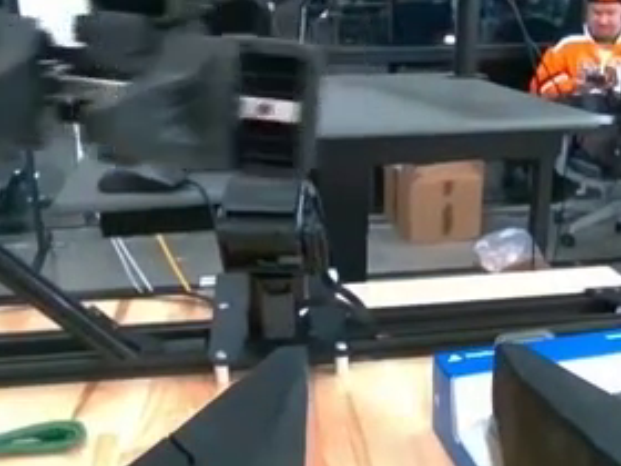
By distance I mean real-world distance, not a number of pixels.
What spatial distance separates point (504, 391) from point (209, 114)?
9.71 inches

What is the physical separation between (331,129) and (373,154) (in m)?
0.068

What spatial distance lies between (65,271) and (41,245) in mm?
340

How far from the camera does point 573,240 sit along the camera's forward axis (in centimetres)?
317.4

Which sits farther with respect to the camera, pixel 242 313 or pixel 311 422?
pixel 242 313

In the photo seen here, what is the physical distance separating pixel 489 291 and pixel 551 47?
302.3cm

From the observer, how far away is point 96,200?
950mm

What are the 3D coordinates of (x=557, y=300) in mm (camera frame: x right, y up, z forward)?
(252, -69, 717)

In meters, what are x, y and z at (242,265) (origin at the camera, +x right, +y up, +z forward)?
(-0.058, -0.028, 0.625)

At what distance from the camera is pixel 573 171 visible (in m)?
3.185

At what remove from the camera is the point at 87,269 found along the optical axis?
3065 mm

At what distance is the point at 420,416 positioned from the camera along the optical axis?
1.824ft

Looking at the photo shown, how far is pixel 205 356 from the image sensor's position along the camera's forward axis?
0.635 metres

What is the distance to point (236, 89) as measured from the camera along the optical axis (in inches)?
12.80

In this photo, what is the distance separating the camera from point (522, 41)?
11.331 ft

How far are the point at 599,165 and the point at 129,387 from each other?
8.801 feet

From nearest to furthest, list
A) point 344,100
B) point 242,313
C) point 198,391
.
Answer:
1. point 198,391
2. point 242,313
3. point 344,100

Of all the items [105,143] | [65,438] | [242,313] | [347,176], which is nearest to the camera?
[105,143]

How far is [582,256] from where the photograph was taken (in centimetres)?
309.7

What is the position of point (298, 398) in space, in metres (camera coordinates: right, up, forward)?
(-0.001, -0.020, 0.088)

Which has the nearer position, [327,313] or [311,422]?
[311,422]

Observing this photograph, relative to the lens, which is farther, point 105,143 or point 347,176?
point 347,176

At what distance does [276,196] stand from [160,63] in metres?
0.296
